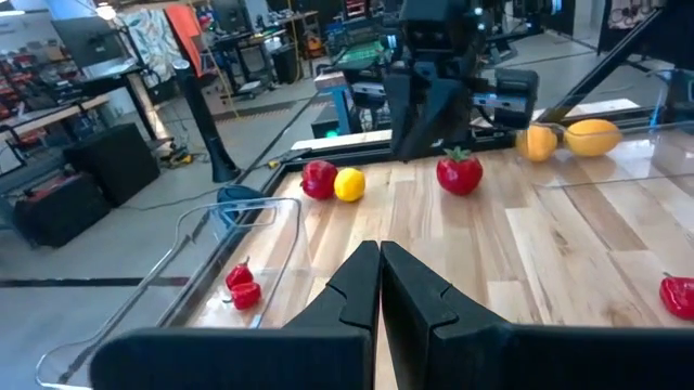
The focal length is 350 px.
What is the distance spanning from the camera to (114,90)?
3.42 metres

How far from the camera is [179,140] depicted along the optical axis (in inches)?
159.44

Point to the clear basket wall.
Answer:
(217, 222)

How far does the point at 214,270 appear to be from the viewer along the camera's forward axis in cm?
49.7

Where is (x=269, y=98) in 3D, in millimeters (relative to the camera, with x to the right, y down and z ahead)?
(-1166, -1459, 5123)

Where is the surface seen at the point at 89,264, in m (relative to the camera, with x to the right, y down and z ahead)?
(-1.742, 0.450, 2.329)

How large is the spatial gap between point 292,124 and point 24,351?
2.93 meters

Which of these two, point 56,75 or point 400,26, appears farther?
point 56,75

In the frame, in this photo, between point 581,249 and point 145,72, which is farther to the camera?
point 145,72

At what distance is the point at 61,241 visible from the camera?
2.67 metres

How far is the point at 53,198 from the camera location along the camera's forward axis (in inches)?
104.31

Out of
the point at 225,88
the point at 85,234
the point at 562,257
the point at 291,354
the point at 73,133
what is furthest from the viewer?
the point at 225,88

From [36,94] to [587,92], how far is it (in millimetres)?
4109

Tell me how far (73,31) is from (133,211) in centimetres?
175.8

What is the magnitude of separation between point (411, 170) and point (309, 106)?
397.8 cm

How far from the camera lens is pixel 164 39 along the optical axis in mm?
4054

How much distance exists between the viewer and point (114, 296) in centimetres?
196.5

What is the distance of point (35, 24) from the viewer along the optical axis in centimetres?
330.1
